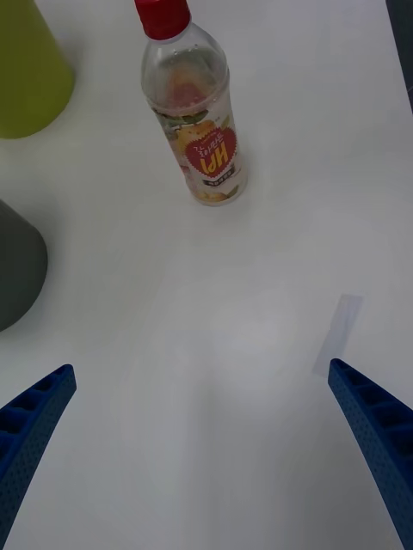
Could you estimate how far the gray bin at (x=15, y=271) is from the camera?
Approximately 36.0 cm.
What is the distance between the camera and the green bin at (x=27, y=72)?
Approximately 41.7 cm.
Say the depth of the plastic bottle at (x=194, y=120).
Approximately 25.8 cm.
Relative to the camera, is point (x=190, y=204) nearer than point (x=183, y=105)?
No.
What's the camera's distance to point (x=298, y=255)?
Approximately 34.9 cm.
